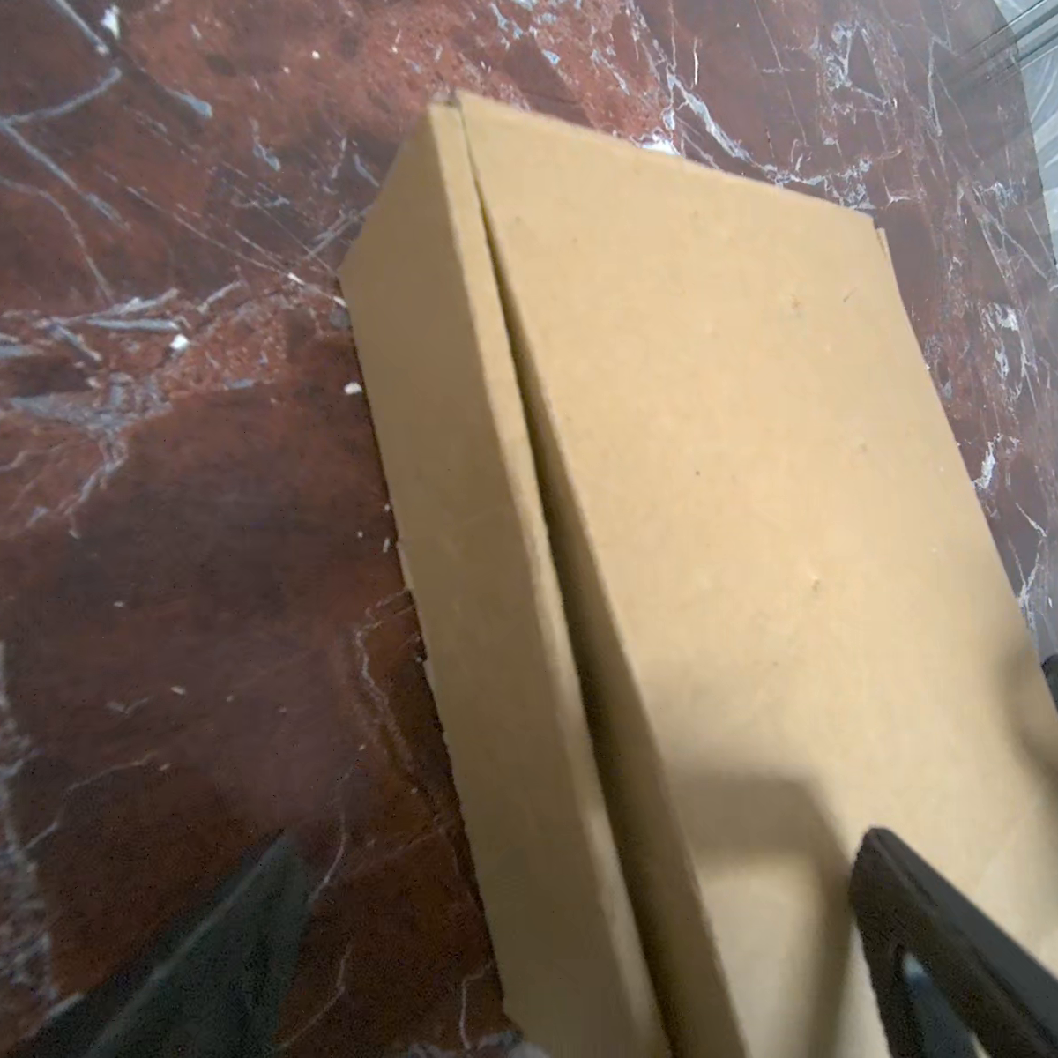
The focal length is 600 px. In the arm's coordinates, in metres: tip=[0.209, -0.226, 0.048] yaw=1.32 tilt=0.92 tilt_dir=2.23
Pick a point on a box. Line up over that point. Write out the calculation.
Box: at (736, 670)
Where the gripper would land: (573, 870)
Error right in the picture ≈ 0.019 m
Error up in the picture ≈ 0.029 m
Picture right, in the arm's axes = (cos(yaw), sin(yaw)) = (cos(1.32), sin(1.32)) = (0.248, 0.969)
Picture up, in the arm's axes = (-sin(yaw), cos(yaw)) = (-0.969, 0.248)
Move = error right × picture right + error up × picture up = 0.019 × (0.248, 0.969) + 0.029 × (-0.969, 0.248) = (-0.023, 0.026) m
Goal = tip + move = (0.209, -0.226) + (-0.023, 0.026) = (0.186, -0.200) m
Length of the move = √((-0.023)² + 0.026²) = 0.035 m
Lined up before the move (within 0.02 m)? 0.035 ≥ 0.02, so no
